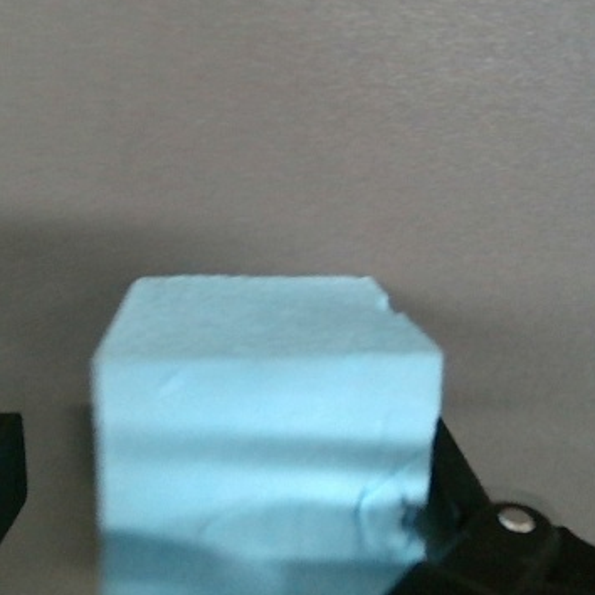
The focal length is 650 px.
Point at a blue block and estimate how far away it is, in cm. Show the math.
Pixel: (268, 404)
Edges: (94, 417), (435, 421)
Span in pixels = √((435 - 94)² + (421 - 417)²) = 341 px
Physical span ≈ 5.9 cm
Distance from the camera = focal length × physical span / span in pixels = 650 × 5.9 / 341 = 11.2 cm
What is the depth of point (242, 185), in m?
0.160
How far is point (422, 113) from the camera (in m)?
0.161
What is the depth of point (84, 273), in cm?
16.0
